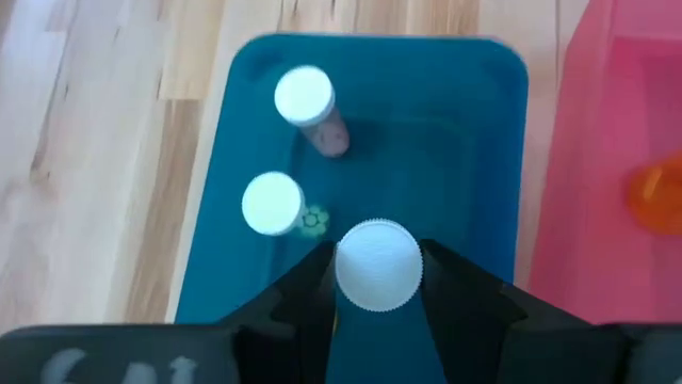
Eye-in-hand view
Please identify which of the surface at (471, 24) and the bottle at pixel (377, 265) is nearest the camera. bottle at pixel (377, 265)
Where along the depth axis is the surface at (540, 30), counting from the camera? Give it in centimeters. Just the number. 20.4
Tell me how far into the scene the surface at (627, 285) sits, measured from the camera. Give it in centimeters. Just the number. 17.1
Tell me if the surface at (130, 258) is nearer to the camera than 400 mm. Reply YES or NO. YES
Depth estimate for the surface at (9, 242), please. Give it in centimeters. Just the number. 24.1
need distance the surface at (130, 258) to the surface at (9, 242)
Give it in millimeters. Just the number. 100
